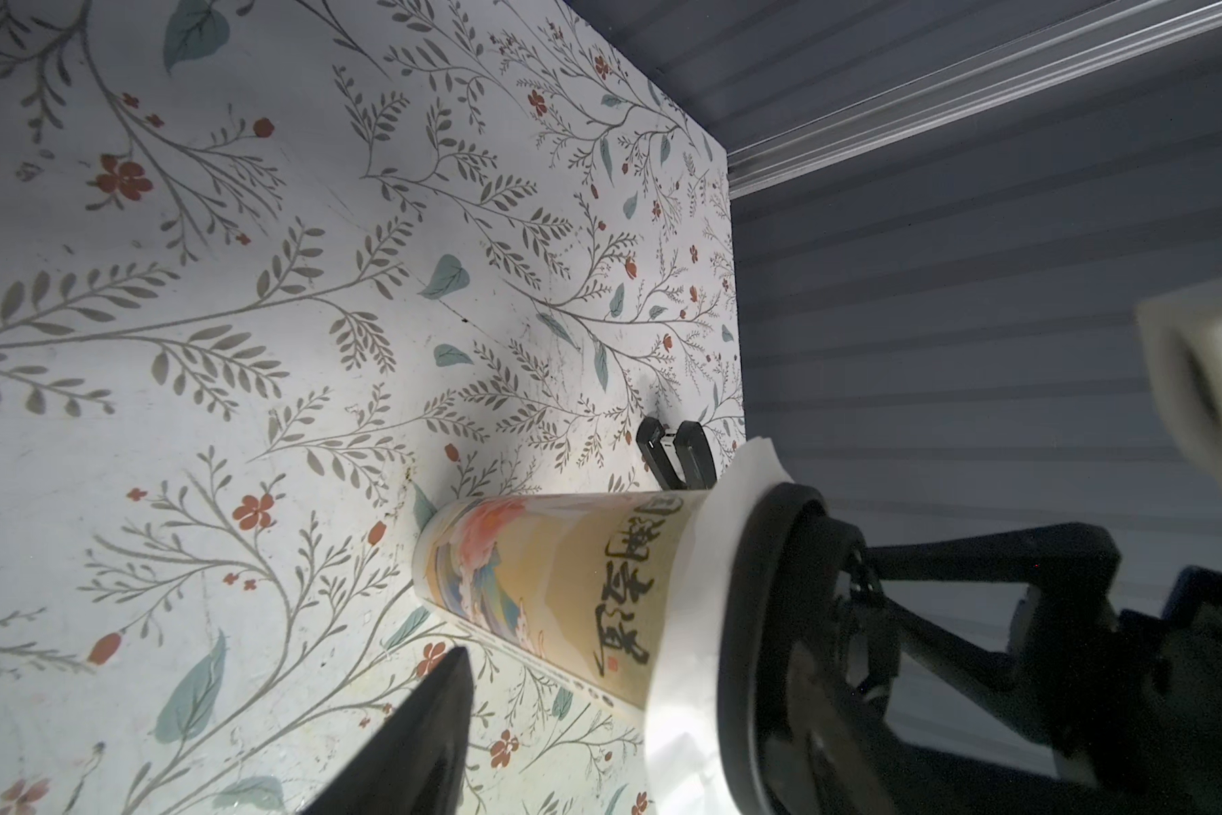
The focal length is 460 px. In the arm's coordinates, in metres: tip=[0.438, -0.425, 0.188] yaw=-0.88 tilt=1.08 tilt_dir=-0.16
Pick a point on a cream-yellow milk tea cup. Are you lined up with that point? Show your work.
Cream-yellow milk tea cup: at (541, 585)
Where the gripper would land if lowered straight down: (305, 577)
Offset right in the picture ≈ 0.034 m
Offset up in the picture ≈ 0.003 m
Picture right, in the arm's axes = (cos(yaw), sin(yaw)) = (cos(-0.88), sin(-0.88)) = (0.637, -0.771)
Picture up, in the arm's axes = (-sin(yaw), cos(yaw)) = (0.771, 0.637)
Move = offset right × picture right + offset up × picture up = 0.034 × (0.637, -0.771) + 0.003 × (0.771, 0.637) = (0.024, -0.024) m
New position = tip + move = (0.438, -0.425) + (0.024, -0.024) = (0.462, -0.449) m
Length of the move = √(0.024² + (-0.024)²) = 0.034 m
Lined up (within 0.02 m)? 0.034 ≥ 0.02, so no
